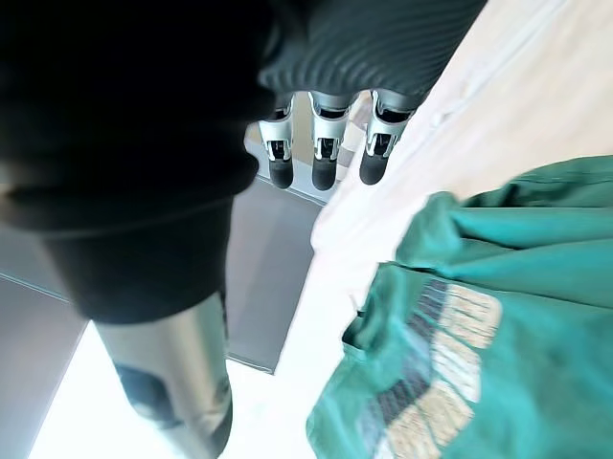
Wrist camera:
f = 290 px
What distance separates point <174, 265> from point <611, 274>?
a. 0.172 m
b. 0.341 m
a
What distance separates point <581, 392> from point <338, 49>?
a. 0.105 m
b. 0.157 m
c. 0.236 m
b
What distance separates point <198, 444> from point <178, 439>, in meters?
0.005 m
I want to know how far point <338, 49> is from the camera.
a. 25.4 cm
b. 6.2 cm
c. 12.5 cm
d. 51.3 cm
b
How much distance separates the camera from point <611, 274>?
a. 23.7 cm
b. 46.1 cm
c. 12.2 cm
c
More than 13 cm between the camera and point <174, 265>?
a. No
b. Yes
a
